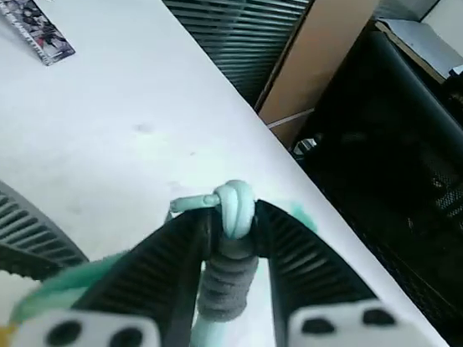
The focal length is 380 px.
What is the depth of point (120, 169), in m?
0.431
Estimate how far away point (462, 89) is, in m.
1.142
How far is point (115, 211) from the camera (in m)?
0.394
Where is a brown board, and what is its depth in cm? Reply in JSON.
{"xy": [342, 29], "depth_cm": 120.8}
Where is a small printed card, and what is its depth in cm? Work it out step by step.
Pixel: (33, 24)
Endpoints: (19, 32), (43, 13)
Size in the image = sqrt((43 - 19)**2 + (32 - 13)**2) = 31 px
Physical size ~ 4.0 cm
Depth = focal length * physical size / size in the image = 380 * 4.0 / 31 = 49.0 cm
